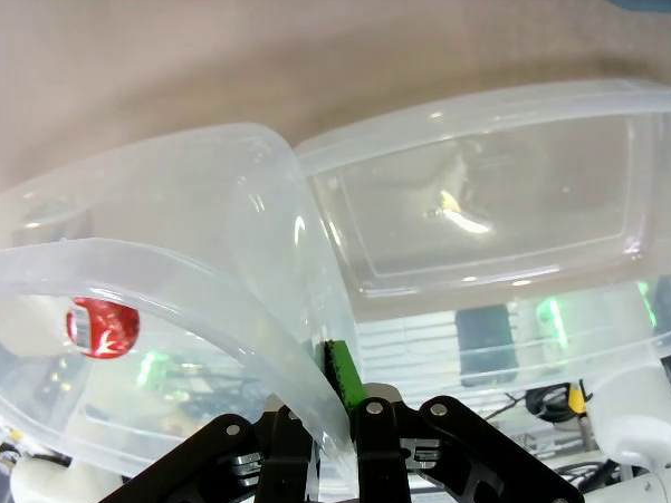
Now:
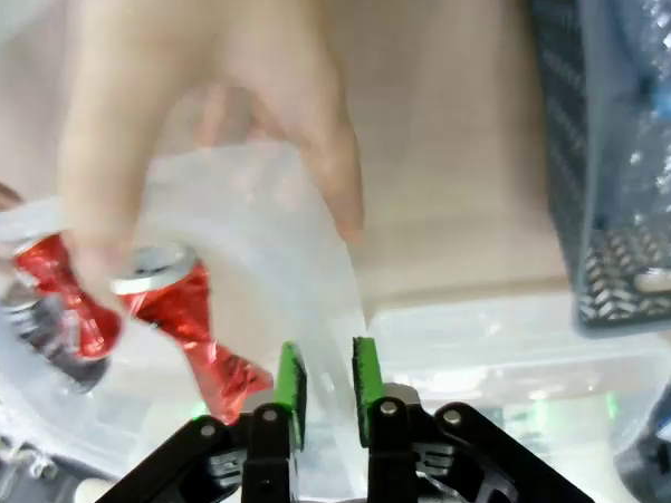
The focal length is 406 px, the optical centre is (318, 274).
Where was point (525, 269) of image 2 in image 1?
[503, 45]
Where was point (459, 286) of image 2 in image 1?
[412, 81]
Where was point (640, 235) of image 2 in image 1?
out of view
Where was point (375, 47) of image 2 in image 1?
out of view
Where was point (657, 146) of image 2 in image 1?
out of view
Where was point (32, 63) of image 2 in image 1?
out of view
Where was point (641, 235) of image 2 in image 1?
out of view
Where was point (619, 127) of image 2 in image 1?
out of view
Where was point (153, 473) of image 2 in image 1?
on the gripper
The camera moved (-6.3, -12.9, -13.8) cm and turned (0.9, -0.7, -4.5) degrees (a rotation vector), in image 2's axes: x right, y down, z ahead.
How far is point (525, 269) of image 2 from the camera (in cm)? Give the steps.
Same point in image 1: (503, 45)
Lens distortion: too large to triangulate
Depth: about 35.0 cm
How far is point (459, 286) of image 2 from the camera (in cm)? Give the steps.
Same point in image 1: (412, 81)
Lens distortion: too large to triangulate
Depth: about 38.0 cm
